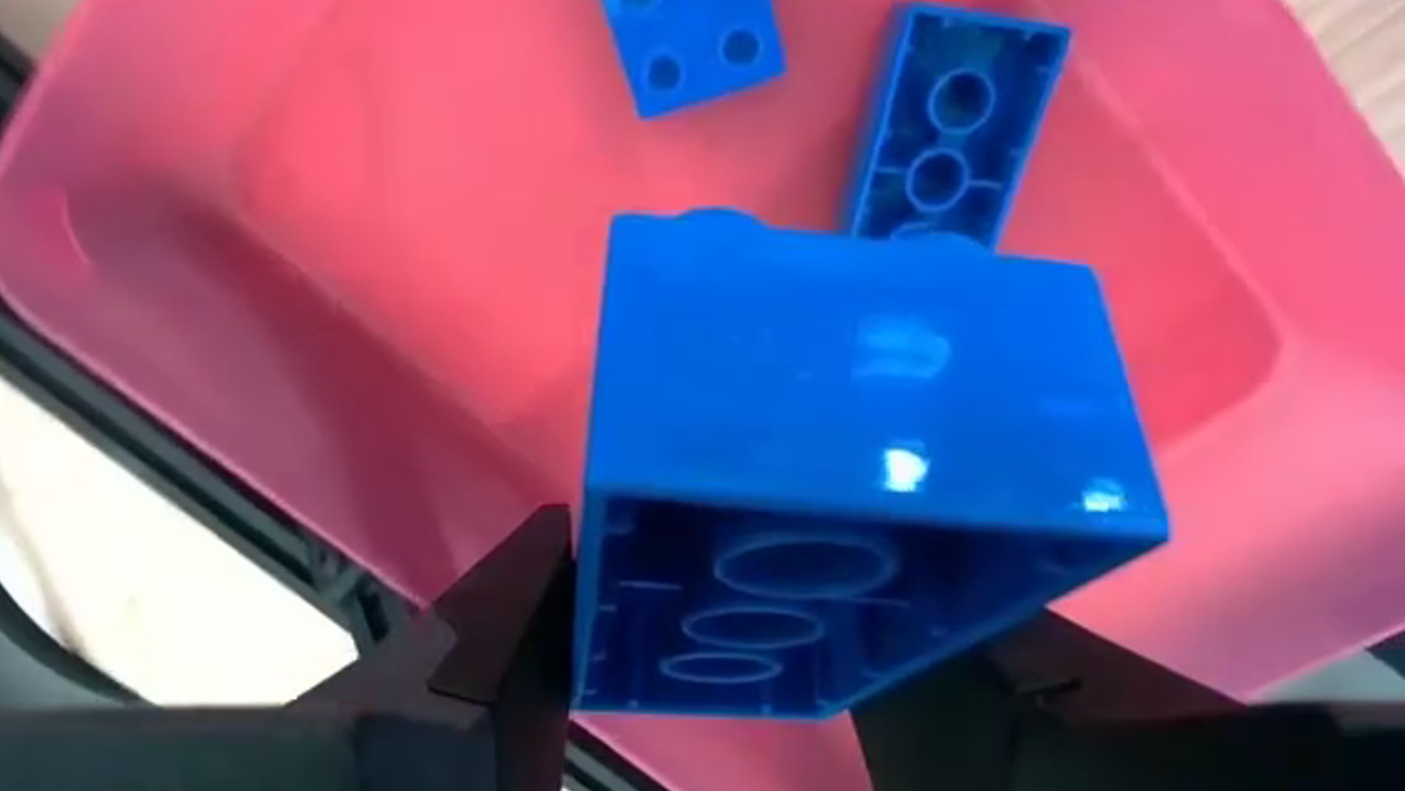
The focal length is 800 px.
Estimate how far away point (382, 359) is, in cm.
23.3
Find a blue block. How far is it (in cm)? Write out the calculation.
Position in the image: (869, 465)
Endpoints: (590, 459), (1156, 482)
Size in the image = √((1156 - 590)² + (482 - 459)²) = 566 px
True size ≈ 3.4 cm
Depth = focal length × true size / size in the image = 800 × 3.4 / 566 = 4.8 cm
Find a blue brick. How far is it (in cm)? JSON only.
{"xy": [688, 1], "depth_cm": 16.9}
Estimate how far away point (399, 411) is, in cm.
22.9
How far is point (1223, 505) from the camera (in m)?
0.244
